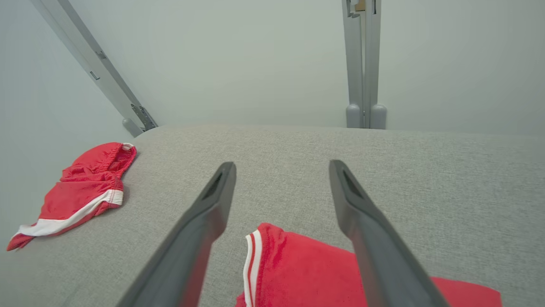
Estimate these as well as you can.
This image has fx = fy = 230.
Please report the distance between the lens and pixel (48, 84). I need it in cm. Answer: 76.5 cm.
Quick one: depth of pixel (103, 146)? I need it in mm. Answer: 509 mm.
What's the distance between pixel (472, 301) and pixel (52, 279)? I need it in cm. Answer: 50.7 cm.
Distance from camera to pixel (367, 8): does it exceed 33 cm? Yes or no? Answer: Yes.
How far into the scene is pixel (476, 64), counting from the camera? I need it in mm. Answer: 469 mm.
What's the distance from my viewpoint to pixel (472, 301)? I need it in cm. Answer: 16.9 cm.
